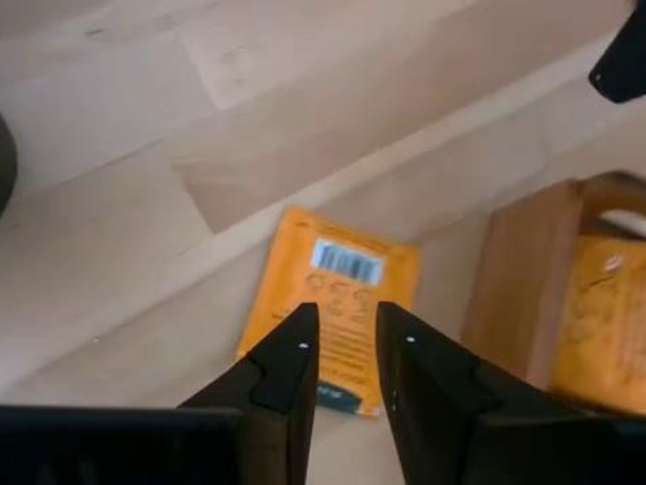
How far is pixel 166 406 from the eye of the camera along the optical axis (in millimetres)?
163

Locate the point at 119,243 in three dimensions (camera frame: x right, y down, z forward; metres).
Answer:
(-0.082, 0.000, 0.169)

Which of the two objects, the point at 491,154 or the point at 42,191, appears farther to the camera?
the point at 491,154

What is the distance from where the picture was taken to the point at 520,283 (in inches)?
6.79

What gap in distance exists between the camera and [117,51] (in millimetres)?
183

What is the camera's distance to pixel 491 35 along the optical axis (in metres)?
0.230

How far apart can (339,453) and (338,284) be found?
68 mm

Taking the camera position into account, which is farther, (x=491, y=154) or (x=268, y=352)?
(x=491, y=154)

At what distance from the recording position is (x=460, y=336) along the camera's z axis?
19.7 cm

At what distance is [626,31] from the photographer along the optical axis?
138 mm

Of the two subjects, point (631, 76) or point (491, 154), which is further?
point (491, 154)

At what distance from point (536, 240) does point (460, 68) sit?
0.331 ft

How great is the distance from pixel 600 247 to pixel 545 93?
9.3 centimetres

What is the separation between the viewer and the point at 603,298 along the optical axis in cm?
17.6

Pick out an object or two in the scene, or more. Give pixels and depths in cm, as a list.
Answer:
- orange sachet [333, 303]: 18.2 cm

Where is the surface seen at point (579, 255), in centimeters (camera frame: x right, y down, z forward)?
(10.5, 0.5, 18.4)

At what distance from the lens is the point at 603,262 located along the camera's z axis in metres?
0.180

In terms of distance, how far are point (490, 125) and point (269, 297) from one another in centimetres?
13.8
